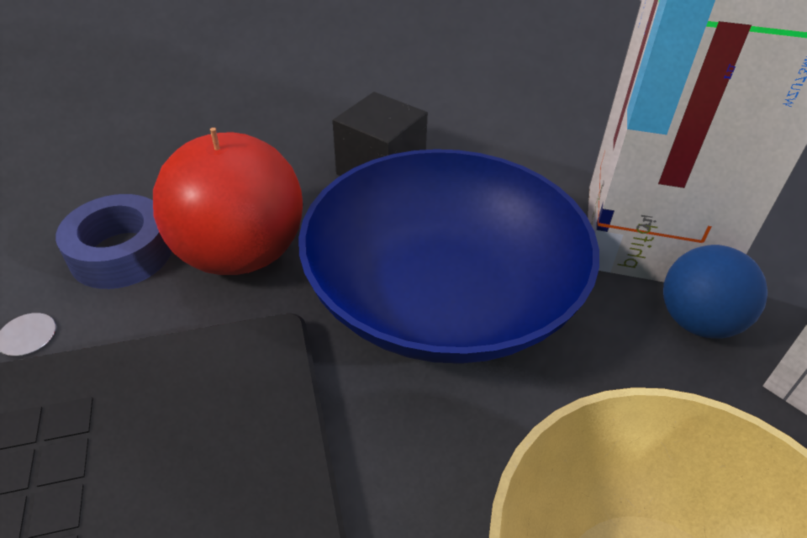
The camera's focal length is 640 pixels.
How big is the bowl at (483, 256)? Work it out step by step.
True size: about 13.3 cm
Endpoints: (300, 256), (598, 256)
Apparent size = 598 - 300 = 298 px
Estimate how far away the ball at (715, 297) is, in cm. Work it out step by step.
True size: about 4.1 cm
Endpoints: (715, 245), (715, 337)
Apparent size = 337 - 245 = 92 px
Depth = focal length * true size / apparent size = 640 * 4.1 / 92 = 28.5 cm
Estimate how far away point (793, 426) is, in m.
0.267
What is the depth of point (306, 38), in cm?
51.3
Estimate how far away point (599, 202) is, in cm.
31.9
